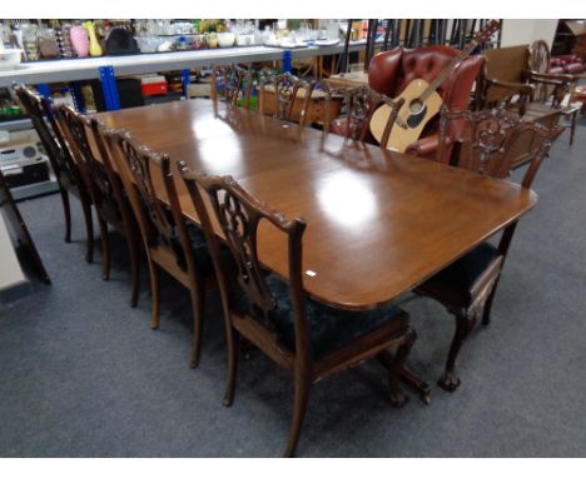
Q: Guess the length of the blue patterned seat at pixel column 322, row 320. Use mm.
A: ~553 mm
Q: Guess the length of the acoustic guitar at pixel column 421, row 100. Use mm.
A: ~1059 mm
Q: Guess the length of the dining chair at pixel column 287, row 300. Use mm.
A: ~1060 mm
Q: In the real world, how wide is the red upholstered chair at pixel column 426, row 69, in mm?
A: ~728 mm
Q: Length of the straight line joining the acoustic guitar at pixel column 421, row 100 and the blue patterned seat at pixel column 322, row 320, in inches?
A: ~81.0 in
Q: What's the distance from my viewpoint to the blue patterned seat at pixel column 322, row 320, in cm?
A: ~179.9 cm
